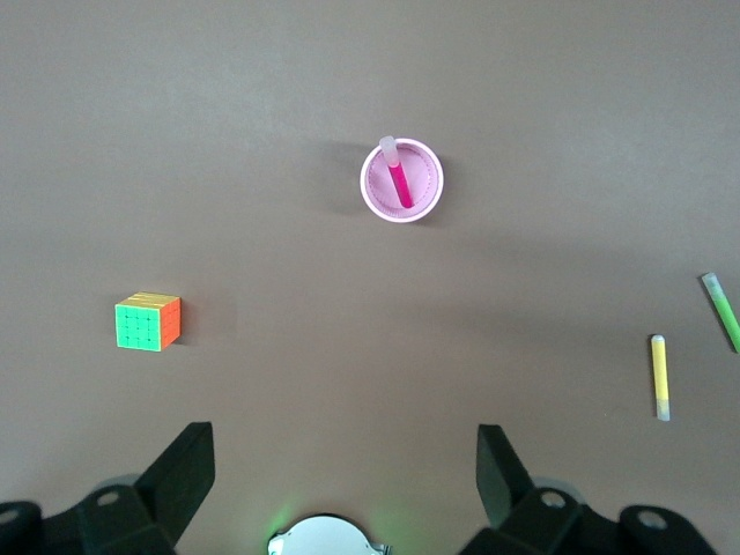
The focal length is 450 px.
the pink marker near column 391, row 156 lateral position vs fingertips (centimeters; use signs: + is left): -2.9
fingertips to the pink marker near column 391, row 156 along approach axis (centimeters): 32.9
